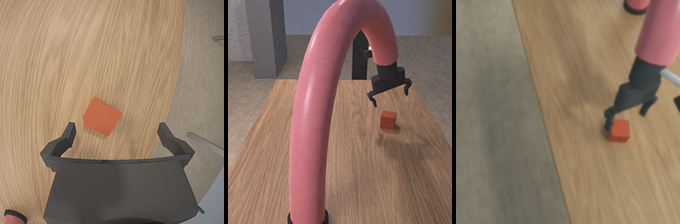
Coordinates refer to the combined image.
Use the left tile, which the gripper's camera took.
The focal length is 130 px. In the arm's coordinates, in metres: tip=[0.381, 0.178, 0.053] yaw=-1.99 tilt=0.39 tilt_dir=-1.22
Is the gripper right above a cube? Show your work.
Cube: pixel (101, 116)
Spot straight below the gripper: (106, 116)
Offset right in the picture ≈ -0.009 m
Offset up in the picture ≈ 0.000 m
Picture right, in the arm's axes = (cos(yaw), sin(yaw)) = (cos(-1.99), sin(-1.99)) = (-0.407, -0.913)
Picture up, in the arm's axes = (-sin(yaw), cos(yaw)) = (0.913, -0.407)
Move = offset right · picture right + offset up · picture up = -0.009 · (-0.407, -0.913) + 0.000 · (0.913, -0.407) = (0.004, 0.008) m
Target = tip + move = (0.381, 0.178) + (0.004, 0.008) = (0.385, 0.186) m
Distance to move = √(0.004² + 0.008²) = 0.009 m
Lined up (within 0.02 m)? 0.009 < 0.02, so yes
